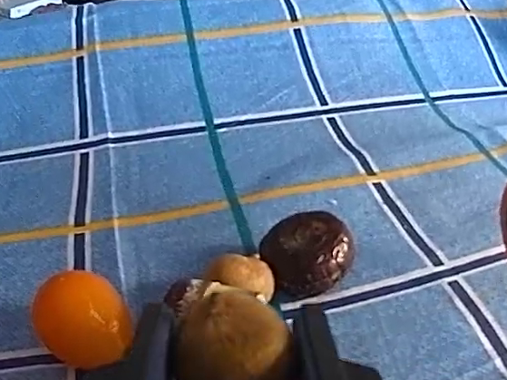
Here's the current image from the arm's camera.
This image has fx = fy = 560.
I'm curious how wide the dark brown fruit at (x=306, y=249) is.
[A] 3.5 cm [B] 1.9 cm [C] 6.5 cm
[A] 3.5 cm
Compute the depth of the small tan fruit at (x=236, y=364) in camera coordinates.
[A] 10.2 cm [B] 19.0 cm
[A] 10.2 cm
what is distance of the dark brown fruit at (x=306, y=249) to the camera
[A] 21.9 cm [B] 105.5 cm [C] 48.1 cm [D] 10.0 cm
[A] 21.9 cm
Along the viewing direction, how far away is the small smooth orange fruit at (x=79, y=315)?
[A] 11.2 cm [B] 18.4 cm
[B] 18.4 cm
